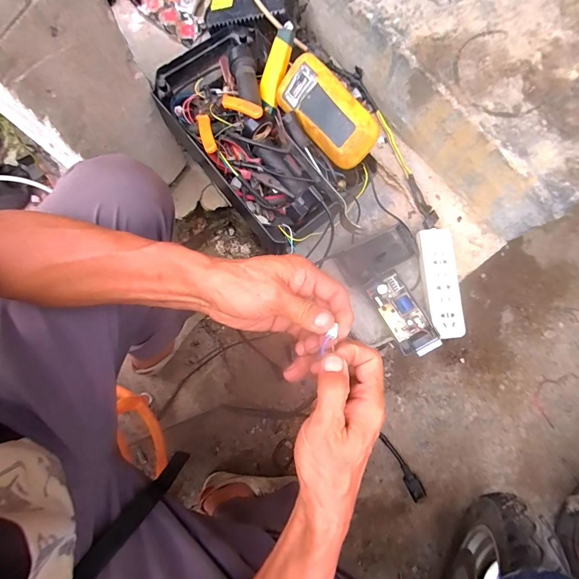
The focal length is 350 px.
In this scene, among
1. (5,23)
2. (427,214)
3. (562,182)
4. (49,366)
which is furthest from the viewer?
(427,214)

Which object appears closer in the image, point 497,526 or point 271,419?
point 497,526

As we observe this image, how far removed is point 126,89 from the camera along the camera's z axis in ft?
1.65

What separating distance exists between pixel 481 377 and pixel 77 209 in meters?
0.85

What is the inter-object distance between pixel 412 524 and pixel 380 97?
867 millimetres

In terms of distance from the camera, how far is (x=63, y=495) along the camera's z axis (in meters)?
0.35

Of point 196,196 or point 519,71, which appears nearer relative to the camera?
point 519,71

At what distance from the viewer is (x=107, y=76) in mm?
465

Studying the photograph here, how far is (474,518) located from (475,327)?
1.288ft

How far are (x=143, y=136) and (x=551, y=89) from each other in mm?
644

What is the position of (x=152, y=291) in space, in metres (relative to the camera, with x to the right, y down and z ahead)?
(-0.129, 0.001, 0.327)

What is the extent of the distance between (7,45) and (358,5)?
48.0 centimetres

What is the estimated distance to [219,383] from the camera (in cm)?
78.7

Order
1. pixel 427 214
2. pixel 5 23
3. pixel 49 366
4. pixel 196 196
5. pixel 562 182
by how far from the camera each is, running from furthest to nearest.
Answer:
pixel 196 196 > pixel 427 214 > pixel 562 182 > pixel 49 366 > pixel 5 23

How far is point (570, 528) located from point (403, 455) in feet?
1.11

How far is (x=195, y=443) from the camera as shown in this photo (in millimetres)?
772

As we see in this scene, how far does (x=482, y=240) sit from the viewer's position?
608 millimetres

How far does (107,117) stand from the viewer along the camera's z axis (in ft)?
1.64

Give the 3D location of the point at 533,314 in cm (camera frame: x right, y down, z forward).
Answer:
(59.3, 6.0, 82.9)

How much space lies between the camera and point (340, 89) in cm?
50.1

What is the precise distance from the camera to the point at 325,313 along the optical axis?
0.995ft

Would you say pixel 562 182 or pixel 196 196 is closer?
pixel 562 182

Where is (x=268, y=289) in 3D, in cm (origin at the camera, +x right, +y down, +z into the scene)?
(-1.8, 0.0, 29.2)
